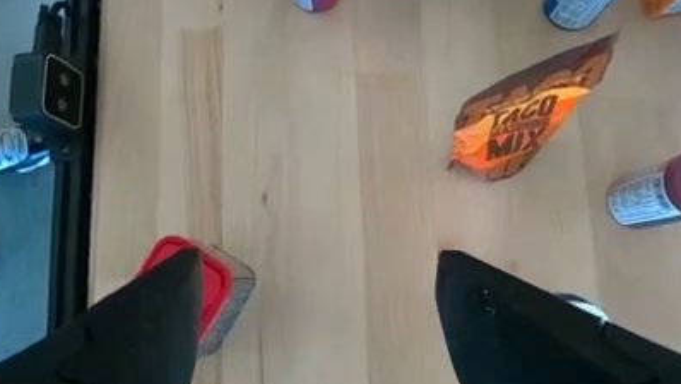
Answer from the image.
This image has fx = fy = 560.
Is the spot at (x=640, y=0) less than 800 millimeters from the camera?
yes

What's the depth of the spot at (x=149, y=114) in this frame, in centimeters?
Depth: 38.8 centimeters.

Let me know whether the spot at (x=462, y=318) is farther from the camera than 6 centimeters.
yes

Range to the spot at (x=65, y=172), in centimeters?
Approximately 37.9 centimeters.

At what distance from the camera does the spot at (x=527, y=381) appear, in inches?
I'd estimate 3.1 inches.

